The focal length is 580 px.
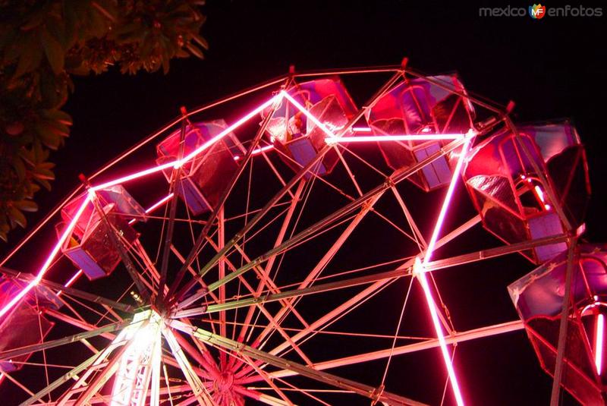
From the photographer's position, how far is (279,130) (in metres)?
9.54

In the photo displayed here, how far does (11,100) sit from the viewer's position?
3674mm

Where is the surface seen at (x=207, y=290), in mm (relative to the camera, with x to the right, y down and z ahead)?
(-1143, 1039, 6945)

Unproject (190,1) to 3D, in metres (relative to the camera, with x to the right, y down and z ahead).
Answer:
(-0.77, -1.38, 3.99)

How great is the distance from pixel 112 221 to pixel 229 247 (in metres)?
3.14

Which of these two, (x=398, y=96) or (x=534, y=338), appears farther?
(x=398, y=96)

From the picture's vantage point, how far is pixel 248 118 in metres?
8.70

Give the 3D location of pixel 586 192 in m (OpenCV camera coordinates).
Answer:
(3.38, -0.13, 6.96)

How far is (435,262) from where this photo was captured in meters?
6.15

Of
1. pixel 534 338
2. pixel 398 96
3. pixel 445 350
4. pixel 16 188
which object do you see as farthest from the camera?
pixel 398 96

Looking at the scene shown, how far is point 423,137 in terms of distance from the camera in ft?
24.4

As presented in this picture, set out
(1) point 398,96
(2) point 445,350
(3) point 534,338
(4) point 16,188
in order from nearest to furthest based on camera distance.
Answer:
(4) point 16,188 → (2) point 445,350 → (3) point 534,338 → (1) point 398,96

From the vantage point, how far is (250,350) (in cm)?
632

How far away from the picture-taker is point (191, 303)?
7.02 metres

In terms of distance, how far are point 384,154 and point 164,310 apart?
4201 millimetres

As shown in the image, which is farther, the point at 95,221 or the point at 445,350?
the point at 95,221

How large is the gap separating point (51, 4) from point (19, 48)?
30cm

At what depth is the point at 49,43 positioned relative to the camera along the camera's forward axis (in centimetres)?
318

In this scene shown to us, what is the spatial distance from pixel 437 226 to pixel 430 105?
2740mm

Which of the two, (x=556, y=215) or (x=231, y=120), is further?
(x=231, y=120)

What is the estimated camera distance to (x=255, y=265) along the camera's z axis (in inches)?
285

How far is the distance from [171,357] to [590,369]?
589 cm

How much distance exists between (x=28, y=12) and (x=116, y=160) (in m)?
5.57
